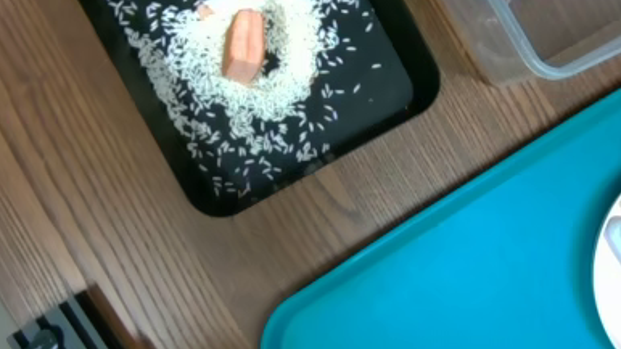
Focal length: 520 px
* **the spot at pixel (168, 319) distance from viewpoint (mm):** 384
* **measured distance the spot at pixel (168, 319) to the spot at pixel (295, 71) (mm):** 205
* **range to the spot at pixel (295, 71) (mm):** 380
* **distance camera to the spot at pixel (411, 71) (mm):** 380
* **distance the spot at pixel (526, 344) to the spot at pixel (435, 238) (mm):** 106
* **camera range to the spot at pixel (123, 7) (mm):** 381
